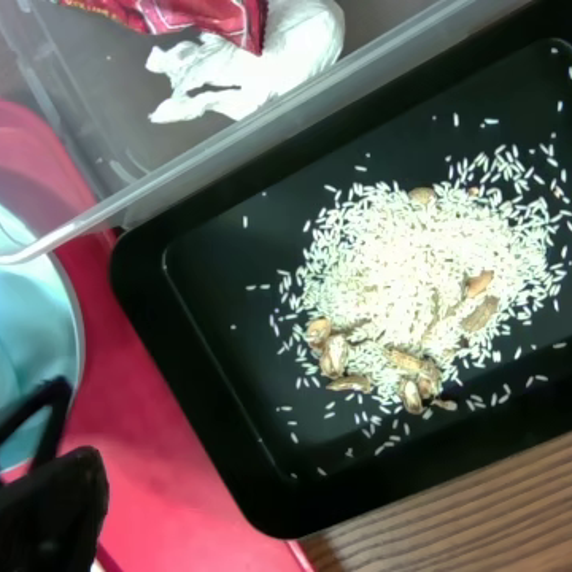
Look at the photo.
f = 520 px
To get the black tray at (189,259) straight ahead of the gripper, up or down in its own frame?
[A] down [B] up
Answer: [A] down
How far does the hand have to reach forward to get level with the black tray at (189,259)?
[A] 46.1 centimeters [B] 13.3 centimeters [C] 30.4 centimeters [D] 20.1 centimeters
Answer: [D] 20.1 centimeters
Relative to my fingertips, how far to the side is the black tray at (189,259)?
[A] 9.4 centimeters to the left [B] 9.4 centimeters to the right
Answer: [A] 9.4 centimeters to the left
